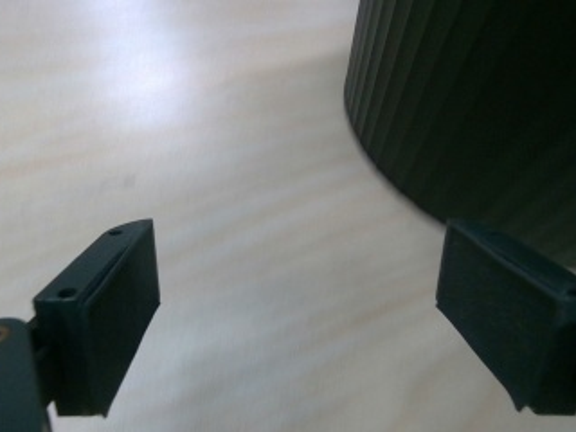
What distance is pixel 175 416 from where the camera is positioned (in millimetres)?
134

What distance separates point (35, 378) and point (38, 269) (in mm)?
127

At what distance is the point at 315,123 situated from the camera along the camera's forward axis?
0.213 m

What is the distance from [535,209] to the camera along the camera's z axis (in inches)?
5.97

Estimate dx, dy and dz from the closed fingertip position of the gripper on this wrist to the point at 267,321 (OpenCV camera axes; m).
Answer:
(-0.012, 0.034, 0.040)

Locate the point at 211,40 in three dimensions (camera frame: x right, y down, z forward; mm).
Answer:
(-49, -111, 245)

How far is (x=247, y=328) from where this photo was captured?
0.152 metres

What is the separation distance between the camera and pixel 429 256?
176 mm

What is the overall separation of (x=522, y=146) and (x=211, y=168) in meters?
0.130

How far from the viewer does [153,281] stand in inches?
3.59

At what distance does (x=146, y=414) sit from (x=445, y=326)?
118 mm

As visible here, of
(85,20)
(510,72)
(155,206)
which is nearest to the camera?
(510,72)

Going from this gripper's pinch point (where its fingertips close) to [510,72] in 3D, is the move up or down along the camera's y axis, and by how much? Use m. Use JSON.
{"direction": "up", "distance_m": 0.051}

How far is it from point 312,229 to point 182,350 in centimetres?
7.5

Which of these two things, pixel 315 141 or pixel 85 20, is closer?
pixel 315 141

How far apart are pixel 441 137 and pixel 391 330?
0.078 meters

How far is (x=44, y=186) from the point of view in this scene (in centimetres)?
17.7

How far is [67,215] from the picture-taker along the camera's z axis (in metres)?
0.171

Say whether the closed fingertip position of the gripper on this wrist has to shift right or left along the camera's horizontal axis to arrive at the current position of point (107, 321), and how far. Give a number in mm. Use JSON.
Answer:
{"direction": "left", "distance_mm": 36}

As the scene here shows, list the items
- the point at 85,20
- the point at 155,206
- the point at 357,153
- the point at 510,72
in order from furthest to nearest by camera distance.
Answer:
the point at 85,20 > the point at 357,153 > the point at 155,206 > the point at 510,72

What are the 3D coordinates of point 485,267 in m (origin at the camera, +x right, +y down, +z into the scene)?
(0.039, 0.010, 0.079)

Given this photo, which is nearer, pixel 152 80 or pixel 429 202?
pixel 429 202

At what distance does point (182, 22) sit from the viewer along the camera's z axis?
0.827 feet

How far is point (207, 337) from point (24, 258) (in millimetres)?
86

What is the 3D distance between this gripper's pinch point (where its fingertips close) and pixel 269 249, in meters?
0.059

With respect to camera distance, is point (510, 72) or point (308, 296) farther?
point (308, 296)

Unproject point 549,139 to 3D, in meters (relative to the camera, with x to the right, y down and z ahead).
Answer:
(0.083, -0.024, 0.128)
